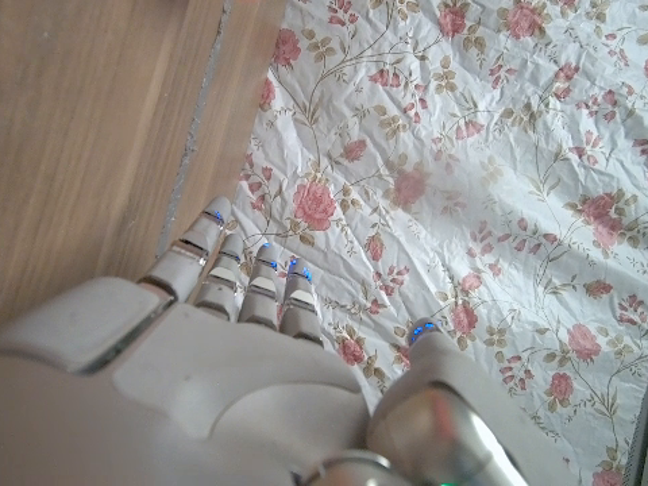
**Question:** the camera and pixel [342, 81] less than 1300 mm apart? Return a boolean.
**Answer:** True

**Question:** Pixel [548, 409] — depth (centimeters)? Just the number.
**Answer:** 59.3

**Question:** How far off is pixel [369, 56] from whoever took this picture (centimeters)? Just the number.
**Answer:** 55.4

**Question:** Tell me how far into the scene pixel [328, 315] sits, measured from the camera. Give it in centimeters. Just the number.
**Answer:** 53.5

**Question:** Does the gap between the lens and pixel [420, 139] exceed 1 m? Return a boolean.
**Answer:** False

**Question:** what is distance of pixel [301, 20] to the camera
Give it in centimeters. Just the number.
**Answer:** 54.7

